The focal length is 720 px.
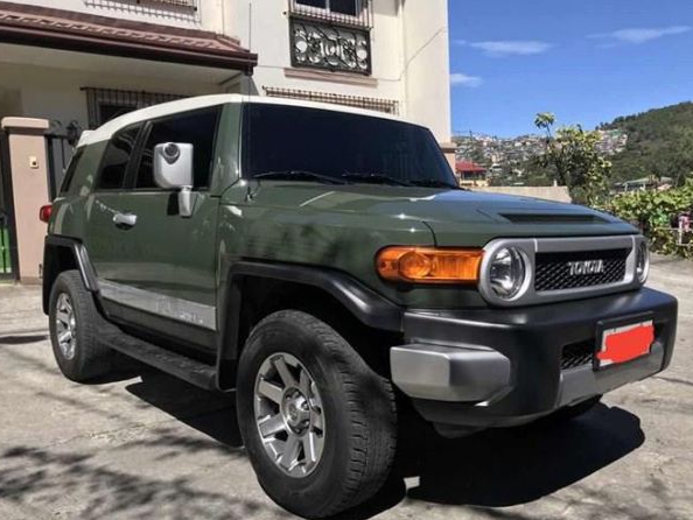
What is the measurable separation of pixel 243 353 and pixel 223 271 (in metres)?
0.45

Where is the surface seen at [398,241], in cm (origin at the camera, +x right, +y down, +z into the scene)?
(21, -7, 288)

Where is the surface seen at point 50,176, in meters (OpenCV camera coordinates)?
(-4.16, -1.17, 10.15)

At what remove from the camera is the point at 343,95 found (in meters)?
13.4

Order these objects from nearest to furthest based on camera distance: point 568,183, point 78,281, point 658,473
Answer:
point 658,473 < point 78,281 < point 568,183

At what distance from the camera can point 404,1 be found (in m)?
14.3

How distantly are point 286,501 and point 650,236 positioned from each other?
16.3 meters

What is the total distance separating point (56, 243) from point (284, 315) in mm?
3106

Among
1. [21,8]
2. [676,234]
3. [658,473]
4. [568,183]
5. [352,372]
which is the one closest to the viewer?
[352,372]

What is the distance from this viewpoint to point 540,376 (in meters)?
2.79

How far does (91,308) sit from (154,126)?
4.66 ft

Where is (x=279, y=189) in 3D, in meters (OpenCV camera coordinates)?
(-0.34, -0.35, 3.62)

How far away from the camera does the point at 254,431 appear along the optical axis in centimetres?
340

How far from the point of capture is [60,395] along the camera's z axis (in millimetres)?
5136

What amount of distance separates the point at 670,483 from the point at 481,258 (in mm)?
1714

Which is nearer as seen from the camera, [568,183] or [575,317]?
[575,317]

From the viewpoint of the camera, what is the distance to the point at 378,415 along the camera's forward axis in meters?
2.92

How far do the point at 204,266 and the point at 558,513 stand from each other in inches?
83.0

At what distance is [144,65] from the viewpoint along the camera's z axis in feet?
35.7

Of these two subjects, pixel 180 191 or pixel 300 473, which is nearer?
pixel 300 473

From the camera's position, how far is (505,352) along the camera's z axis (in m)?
2.75

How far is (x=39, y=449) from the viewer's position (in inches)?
160

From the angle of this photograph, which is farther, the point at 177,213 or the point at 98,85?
the point at 98,85
